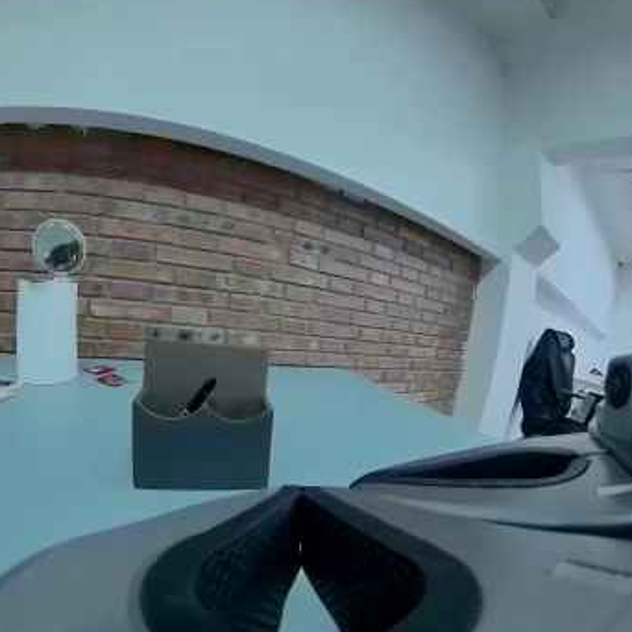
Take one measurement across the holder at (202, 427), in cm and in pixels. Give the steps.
Physical span ≈ 15.2 cm
Edge pixels: (131, 413), (272, 417)
Span in the image = √((272 − 131)² + (417 − 413)²) = 141 px
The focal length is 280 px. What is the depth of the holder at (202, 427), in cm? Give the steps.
Depth = focal length × physical span ÷ span in the image = 280 × 15.2 ÷ 141 = 30.2 cm
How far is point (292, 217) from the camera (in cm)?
86.0
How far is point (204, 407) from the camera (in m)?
0.28
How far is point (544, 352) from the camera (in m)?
1.59
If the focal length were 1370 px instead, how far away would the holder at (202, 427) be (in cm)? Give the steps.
Depth = focal length × physical span ÷ span in the image = 1370 × 15.2 ÷ 141 = 147.7 cm
